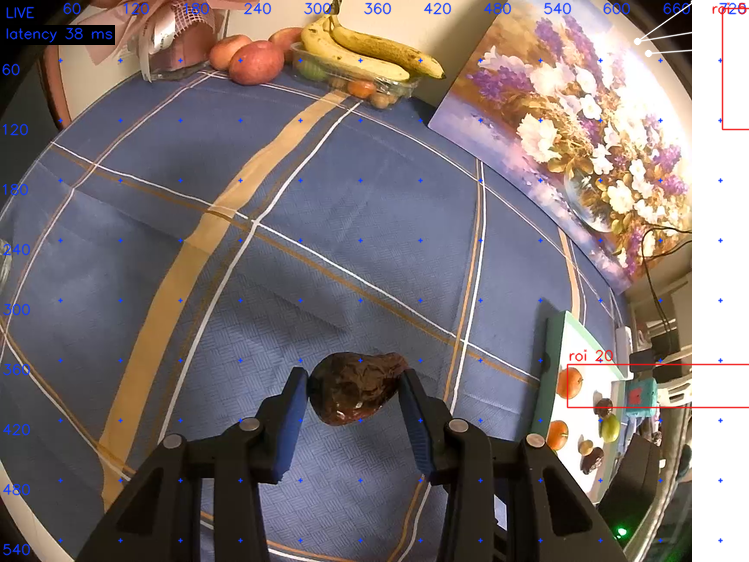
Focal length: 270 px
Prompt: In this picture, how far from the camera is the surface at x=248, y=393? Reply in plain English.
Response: The distance between the lens and the surface at x=248, y=393 is 15.6 cm.

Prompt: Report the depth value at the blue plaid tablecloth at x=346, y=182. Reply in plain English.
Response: The camera sees the blue plaid tablecloth at x=346, y=182 at a depth of 22.8 cm.

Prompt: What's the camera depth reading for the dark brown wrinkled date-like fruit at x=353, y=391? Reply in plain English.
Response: The depth of the dark brown wrinkled date-like fruit at x=353, y=391 is 10.0 cm.

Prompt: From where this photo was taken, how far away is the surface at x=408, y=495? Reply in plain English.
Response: Looking through the camera, the surface at x=408, y=495 is about 16.1 cm away.

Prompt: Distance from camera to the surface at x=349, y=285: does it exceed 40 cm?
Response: No

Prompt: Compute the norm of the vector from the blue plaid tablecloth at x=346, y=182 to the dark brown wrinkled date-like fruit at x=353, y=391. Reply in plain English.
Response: The straight-line distance between the blue plaid tablecloth at x=346, y=182 and the dark brown wrinkled date-like fruit at x=353, y=391 is 19.5 cm.

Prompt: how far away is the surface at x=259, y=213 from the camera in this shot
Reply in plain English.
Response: From the viewpoint of this photo, the surface at x=259, y=213 is 19.4 cm away.

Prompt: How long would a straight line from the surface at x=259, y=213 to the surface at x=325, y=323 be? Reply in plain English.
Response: From the surface at x=259, y=213 to the surface at x=325, y=323 it is 10.2 cm.

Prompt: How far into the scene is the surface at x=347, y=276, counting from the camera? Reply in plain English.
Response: Looking through the camera, the surface at x=347, y=276 is about 20.0 cm away.

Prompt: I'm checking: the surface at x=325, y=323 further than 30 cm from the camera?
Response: No

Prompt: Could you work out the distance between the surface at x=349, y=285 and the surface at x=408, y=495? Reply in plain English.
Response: The segment joining the surface at x=349, y=285 and the surface at x=408, y=495 has a length of 17.0 cm.

